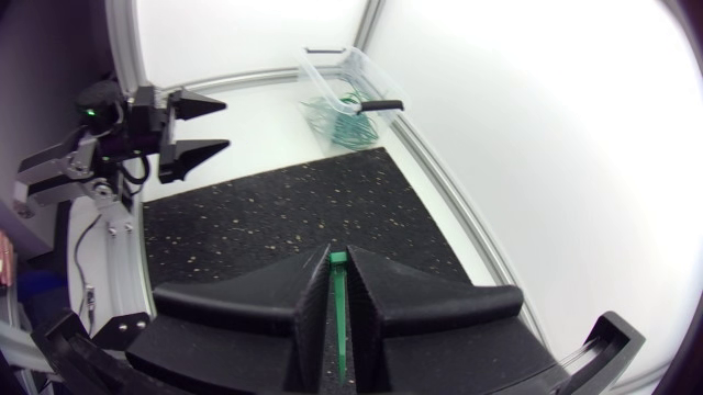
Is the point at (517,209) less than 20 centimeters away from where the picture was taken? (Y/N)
N
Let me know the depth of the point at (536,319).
about 40.9 centimeters
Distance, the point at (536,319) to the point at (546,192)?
about 32.7 centimeters
